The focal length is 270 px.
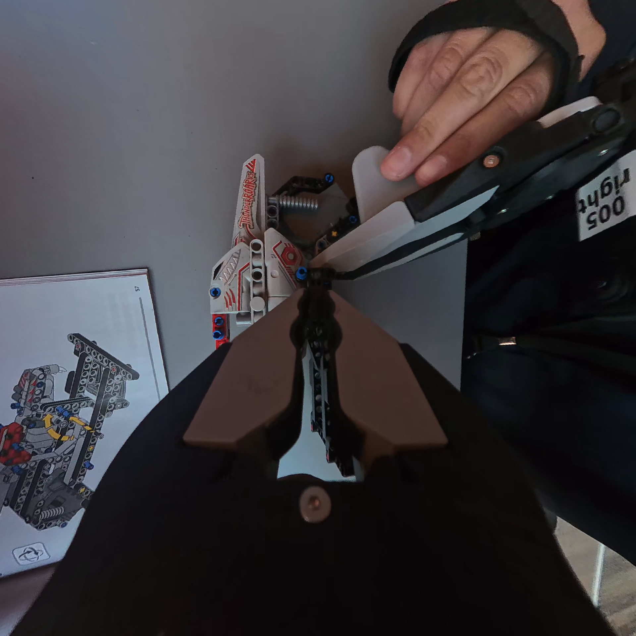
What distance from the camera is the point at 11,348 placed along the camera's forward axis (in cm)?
16.7

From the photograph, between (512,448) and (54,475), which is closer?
(54,475)

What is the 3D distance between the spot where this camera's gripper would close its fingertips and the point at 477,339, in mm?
236

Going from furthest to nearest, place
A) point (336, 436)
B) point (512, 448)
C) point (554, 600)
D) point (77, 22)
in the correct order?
point (512, 448) → point (77, 22) → point (336, 436) → point (554, 600)

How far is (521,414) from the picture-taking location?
0.877ft

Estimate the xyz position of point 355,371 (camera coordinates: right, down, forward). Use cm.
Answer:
(1.2, 1.7, 8.4)

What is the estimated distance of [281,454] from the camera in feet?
0.247

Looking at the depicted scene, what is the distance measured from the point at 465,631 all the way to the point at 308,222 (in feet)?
0.552

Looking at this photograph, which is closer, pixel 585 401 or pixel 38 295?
pixel 38 295

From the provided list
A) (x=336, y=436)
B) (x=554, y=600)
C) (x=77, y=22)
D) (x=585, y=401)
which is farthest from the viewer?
(x=585, y=401)

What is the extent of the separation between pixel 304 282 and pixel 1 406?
0.207 metres

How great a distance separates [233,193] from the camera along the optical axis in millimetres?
189

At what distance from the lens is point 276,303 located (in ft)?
0.479

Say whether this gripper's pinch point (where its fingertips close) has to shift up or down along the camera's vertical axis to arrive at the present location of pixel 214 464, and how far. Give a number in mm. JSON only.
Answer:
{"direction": "down", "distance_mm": 48}

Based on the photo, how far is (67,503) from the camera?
0.179m

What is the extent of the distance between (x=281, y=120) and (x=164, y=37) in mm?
83

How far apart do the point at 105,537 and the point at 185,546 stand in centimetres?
1.7

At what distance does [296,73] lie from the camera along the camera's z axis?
0.191m

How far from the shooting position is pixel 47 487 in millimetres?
176

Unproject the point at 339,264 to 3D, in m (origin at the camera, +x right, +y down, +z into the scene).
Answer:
(0.013, -0.031, 0.156)

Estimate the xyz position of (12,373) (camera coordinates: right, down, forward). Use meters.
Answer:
(-0.192, 0.035, 0.168)

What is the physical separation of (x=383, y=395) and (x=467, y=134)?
0.424 ft

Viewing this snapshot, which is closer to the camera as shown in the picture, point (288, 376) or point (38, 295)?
point (288, 376)

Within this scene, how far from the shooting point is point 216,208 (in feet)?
0.616

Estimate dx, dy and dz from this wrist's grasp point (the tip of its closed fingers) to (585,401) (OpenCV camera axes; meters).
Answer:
(0.231, 0.087, 0.077)

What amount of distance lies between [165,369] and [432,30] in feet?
0.813

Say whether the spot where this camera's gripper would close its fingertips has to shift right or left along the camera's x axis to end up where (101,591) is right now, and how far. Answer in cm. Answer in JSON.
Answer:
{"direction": "left", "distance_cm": 3.2}
